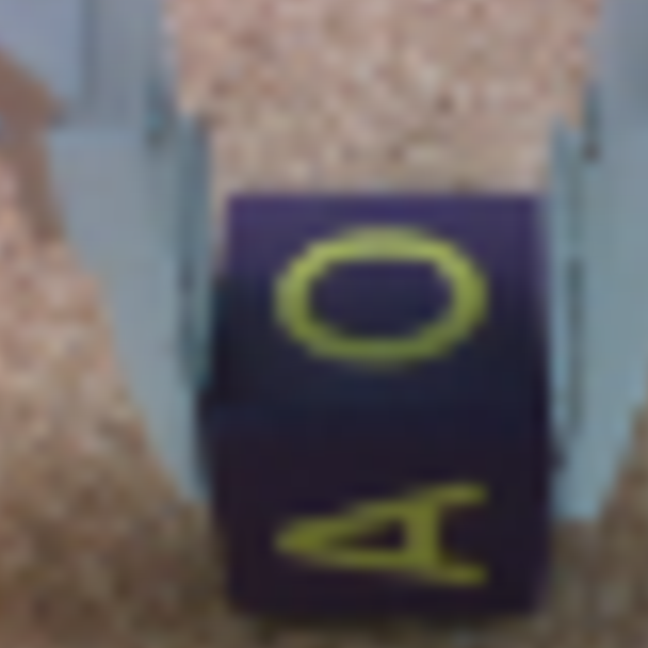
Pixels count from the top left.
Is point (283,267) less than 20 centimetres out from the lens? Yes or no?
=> yes
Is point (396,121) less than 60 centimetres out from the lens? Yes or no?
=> yes
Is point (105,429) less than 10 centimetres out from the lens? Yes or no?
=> no
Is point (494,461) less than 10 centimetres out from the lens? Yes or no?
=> no
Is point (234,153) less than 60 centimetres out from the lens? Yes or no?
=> yes
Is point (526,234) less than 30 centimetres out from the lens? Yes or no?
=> yes
